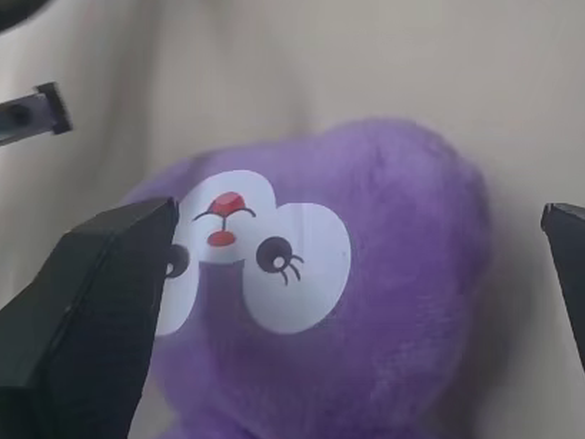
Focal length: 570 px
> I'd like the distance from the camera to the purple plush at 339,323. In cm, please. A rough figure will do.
11
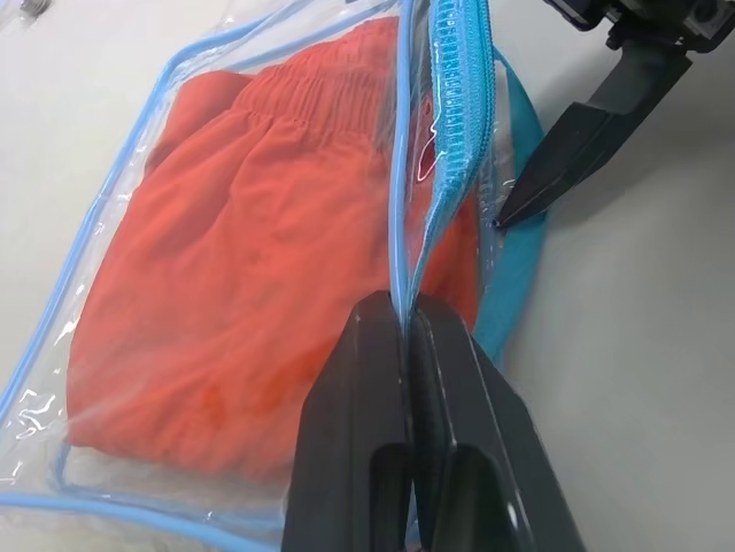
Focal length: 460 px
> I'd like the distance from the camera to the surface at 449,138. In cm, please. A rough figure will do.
10
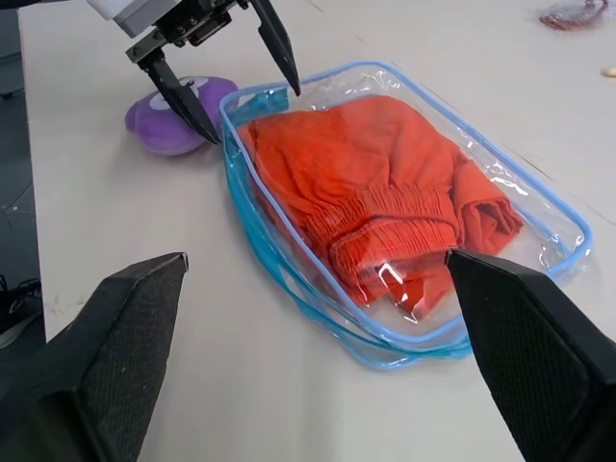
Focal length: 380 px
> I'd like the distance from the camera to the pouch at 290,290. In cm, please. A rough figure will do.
23
